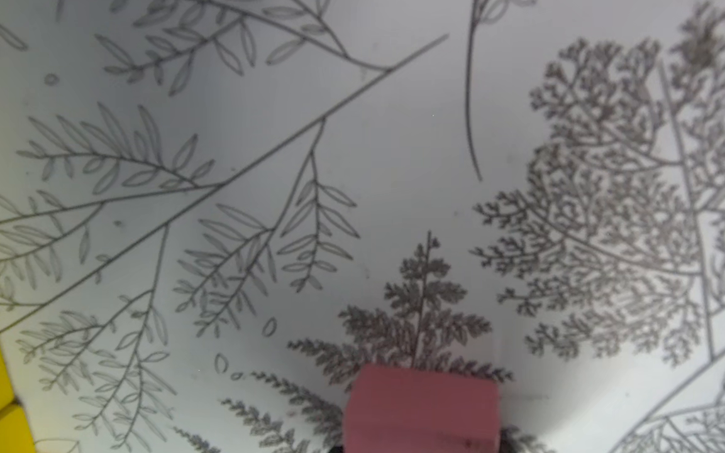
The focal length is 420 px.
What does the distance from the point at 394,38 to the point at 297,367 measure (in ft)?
0.22

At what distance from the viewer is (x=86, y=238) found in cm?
10.0

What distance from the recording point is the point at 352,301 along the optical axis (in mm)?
88

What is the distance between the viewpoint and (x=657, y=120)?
62mm

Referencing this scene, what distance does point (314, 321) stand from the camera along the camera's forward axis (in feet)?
0.30

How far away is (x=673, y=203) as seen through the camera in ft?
0.21

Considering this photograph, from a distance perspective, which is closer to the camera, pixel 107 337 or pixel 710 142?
pixel 710 142

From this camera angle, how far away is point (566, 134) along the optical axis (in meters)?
0.07

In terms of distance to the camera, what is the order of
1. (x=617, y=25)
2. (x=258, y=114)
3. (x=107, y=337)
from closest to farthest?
(x=617, y=25) → (x=258, y=114) → (x=107, y=337)

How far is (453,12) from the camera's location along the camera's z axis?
0.211 ft

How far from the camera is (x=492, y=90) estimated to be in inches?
2.63

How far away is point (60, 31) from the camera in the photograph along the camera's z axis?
0.08m

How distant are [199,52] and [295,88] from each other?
0.02 m

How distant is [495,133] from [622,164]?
21 millimetres

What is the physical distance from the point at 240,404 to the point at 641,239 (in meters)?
0.10

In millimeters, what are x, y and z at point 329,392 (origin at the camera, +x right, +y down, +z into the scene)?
(-7, 36, 99)

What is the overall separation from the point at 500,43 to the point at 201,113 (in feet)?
0.18

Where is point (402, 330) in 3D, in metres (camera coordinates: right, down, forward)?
(0.009, 0.020, 0.088)

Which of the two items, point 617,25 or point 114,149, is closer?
point 617,25

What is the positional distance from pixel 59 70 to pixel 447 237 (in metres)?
0.08

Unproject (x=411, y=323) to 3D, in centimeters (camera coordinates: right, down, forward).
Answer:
(1.1, 1.9, 8.7)

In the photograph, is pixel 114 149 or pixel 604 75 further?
pixel 114 149

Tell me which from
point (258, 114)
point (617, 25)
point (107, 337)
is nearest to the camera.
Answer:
point (617, 25)
